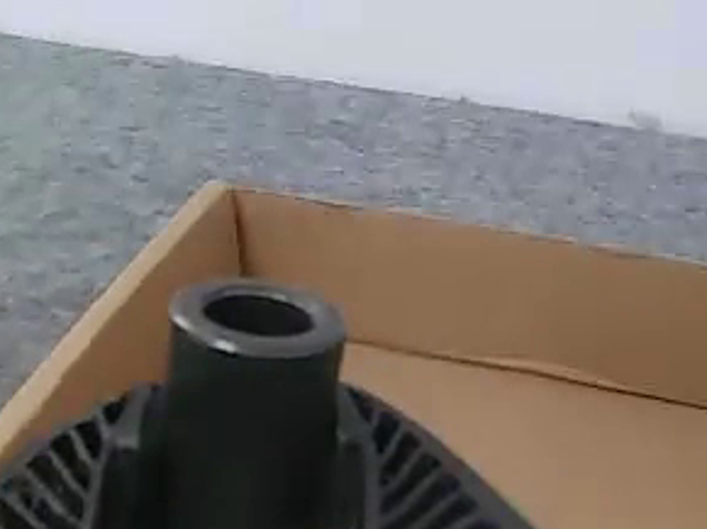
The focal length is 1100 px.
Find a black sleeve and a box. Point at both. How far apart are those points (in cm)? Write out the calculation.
Black sleeve: at (237, 457), depth ~ 10.8 cm
Box: at (527, 254), depth ~ 26.3 cm
Gap across the image ~ 6.4 cm
Depth gap = 26.3 - 10.8 = 15.5 cm
Straight-line distance = sqrt(gap across the image**2 + depth gap**2) = sqrt(6.4**2 + 15.5**2) = 16.8 cm
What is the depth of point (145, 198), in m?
0.344
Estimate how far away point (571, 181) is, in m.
0.359
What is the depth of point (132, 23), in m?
0.446
